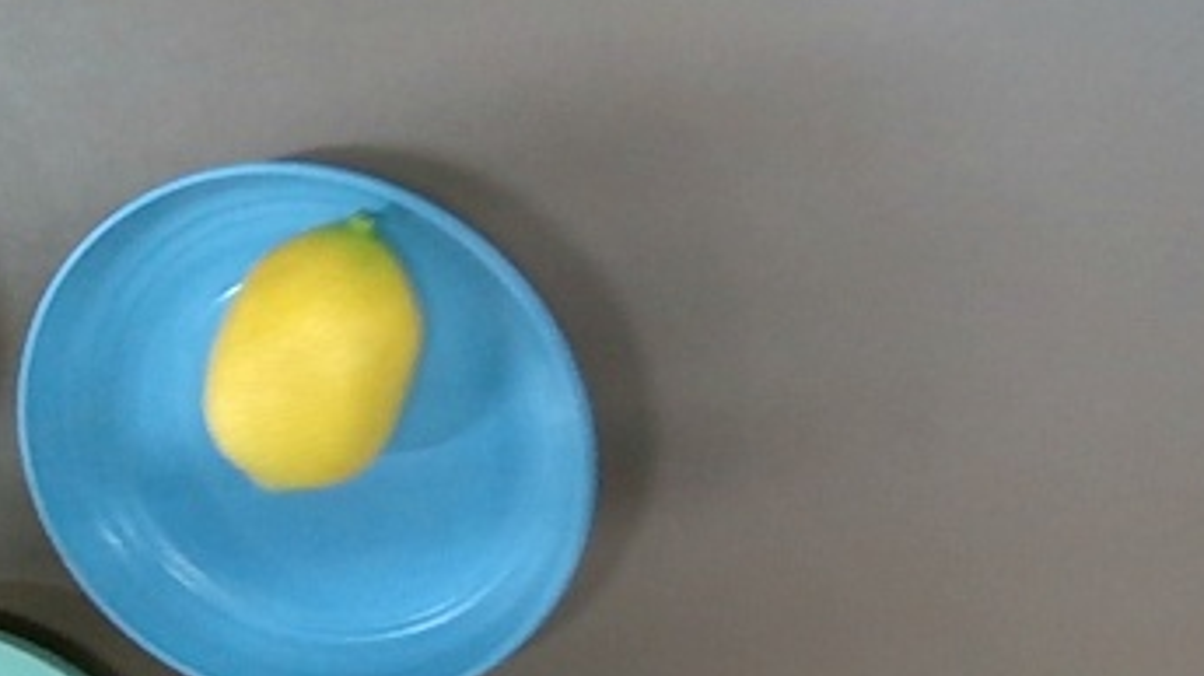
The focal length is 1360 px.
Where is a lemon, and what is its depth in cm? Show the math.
Pixel: (313, 359)
Opposite edges: (260, 485), (374, 221)
Size in the image = sqrt((374 - 260)^2 + (485 - 221)^2) = 288 px
Actual size: about 9.2 cm
Depth = focal length * actual size / size in the image = 1360 * 9.2 / 288 = 43.4 cm
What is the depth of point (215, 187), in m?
0.45
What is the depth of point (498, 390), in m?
0.47
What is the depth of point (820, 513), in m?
0.48
